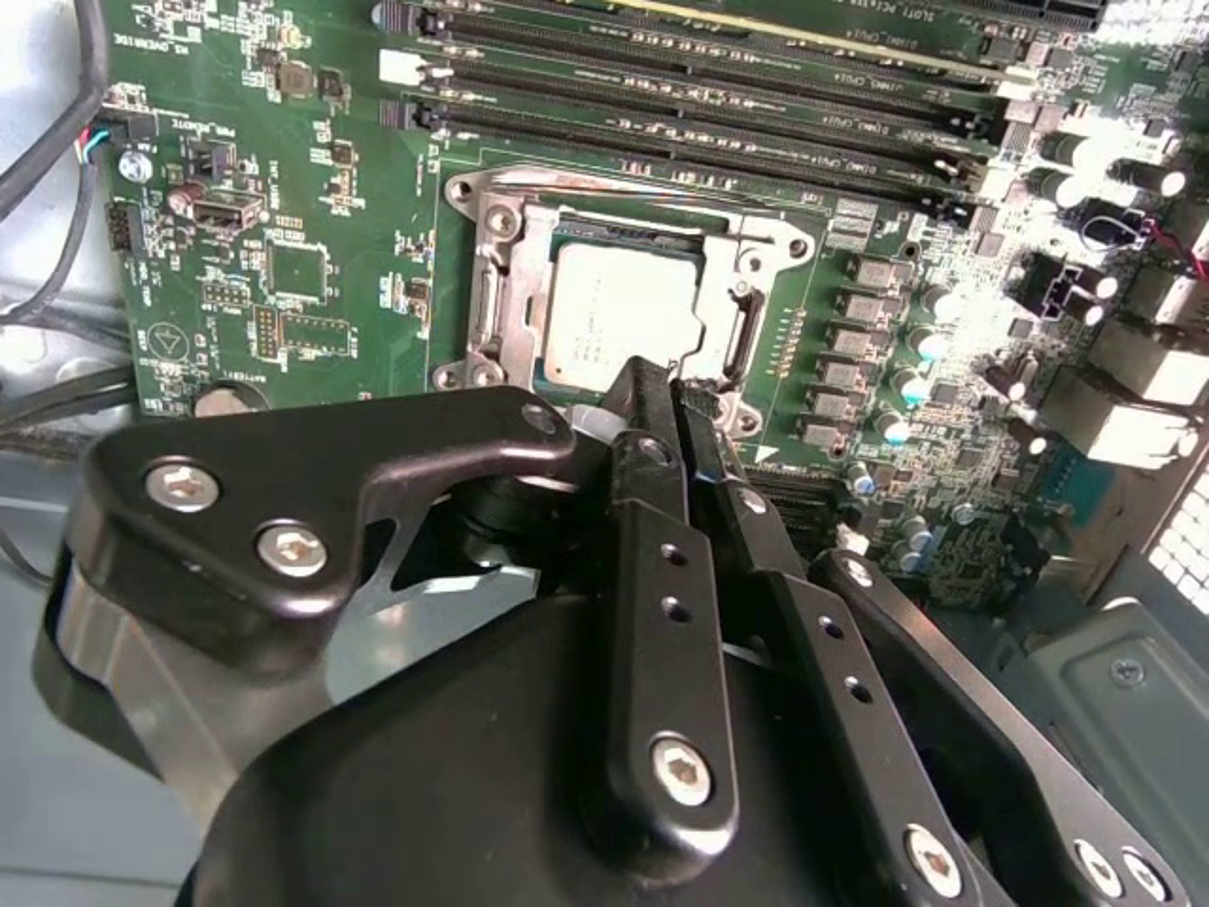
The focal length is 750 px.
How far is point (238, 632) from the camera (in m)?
0.07
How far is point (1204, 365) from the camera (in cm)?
19.6
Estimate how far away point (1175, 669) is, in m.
0.19
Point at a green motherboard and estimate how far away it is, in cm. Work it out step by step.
Pixel: (813, 206)
Endpoints: (127, 303), (1126, 303)
Size in the image = 1126 - 127 = 999 px
Real size ~ 29.2 cm
Distance from the camera = focal length * real size / size in the image = 750 * 29.2 / 999 = 21.9 cm
